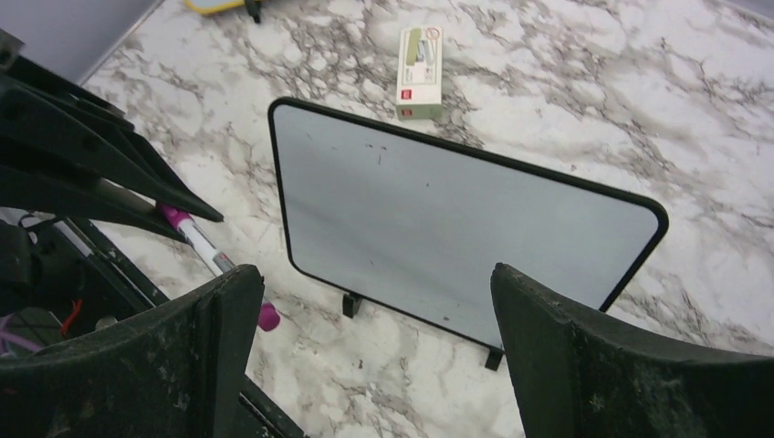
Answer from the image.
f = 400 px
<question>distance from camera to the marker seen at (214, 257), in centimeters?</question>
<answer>Roughly 19.6 cm</answer>
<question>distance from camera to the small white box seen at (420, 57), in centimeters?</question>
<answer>Roughly 48.1 cm</answer>
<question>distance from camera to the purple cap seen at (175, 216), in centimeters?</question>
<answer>Roughly 22.7 cm</answer>
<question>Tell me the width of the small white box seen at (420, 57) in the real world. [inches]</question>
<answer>Roughly 2.0 in</answer>
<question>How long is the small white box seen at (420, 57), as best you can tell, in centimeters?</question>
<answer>Roughly 11.4 cm</answer>
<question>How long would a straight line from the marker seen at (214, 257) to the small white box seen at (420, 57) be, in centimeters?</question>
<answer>Roughly 38.0 cm</answer>
